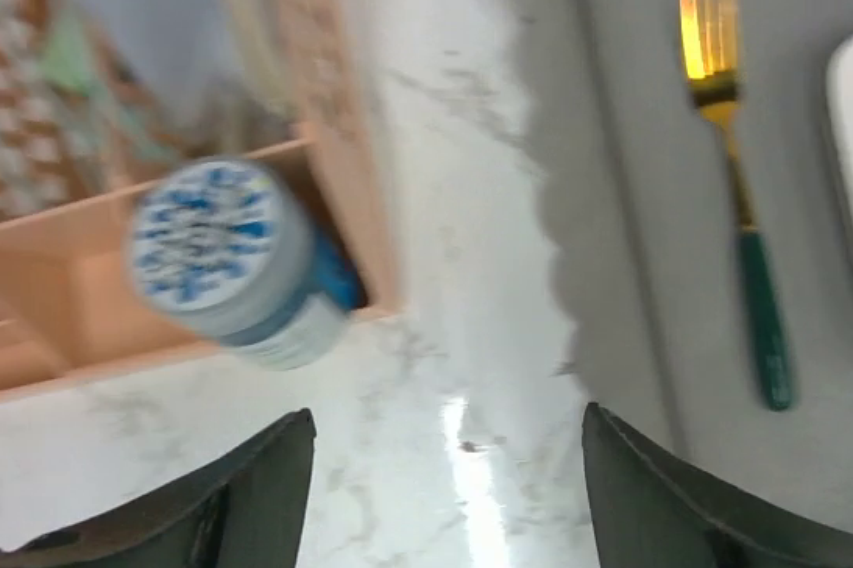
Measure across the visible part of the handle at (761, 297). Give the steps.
Physical size ≈ 8.3 cm
Edge pixels: (751, 228), (779, 408)
Size in pixels = √((779 - 751)² + (408 - 228)²) = 182 px
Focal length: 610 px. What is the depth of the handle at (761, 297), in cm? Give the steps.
Depth = focal length · physical size / size in pixels = 610 · 8.3 / 182 = 27.8 cm
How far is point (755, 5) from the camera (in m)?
0.280
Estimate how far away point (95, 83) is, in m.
0.242
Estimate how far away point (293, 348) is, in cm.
24.9
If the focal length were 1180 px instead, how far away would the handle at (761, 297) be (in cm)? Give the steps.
Depth = focal length · physical size / size in pixels = 1180 · 8.3 / 182 = 53.8 cm
